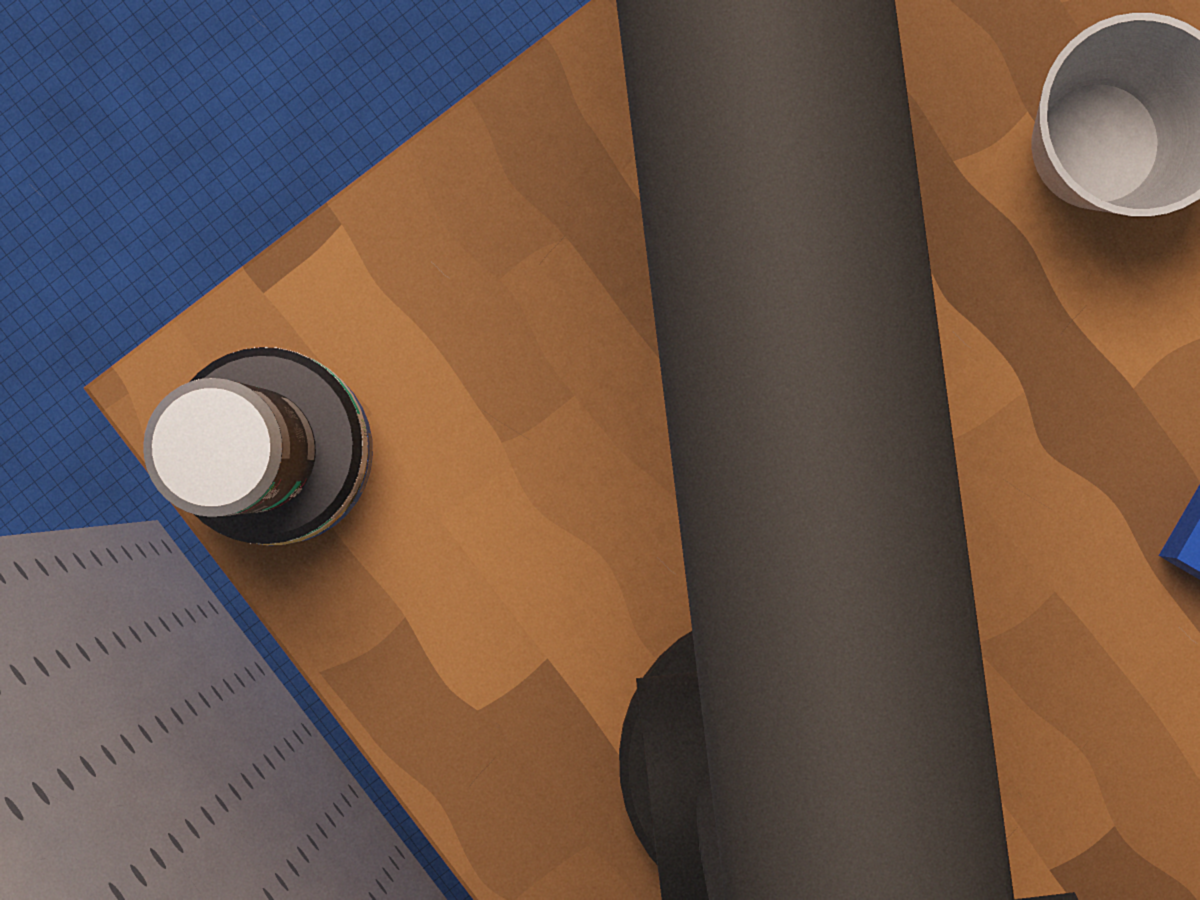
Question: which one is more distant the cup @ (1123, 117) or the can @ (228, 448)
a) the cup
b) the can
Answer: a

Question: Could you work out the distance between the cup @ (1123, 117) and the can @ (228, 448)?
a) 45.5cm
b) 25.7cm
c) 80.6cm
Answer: a

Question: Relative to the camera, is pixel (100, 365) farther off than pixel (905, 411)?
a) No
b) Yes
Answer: b

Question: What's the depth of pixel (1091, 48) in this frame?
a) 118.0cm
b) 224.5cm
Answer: a

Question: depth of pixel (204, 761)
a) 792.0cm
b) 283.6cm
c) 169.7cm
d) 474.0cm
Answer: c

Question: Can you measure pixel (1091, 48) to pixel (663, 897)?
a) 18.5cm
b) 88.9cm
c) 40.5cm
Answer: c

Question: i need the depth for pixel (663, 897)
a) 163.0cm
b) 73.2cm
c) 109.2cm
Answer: c

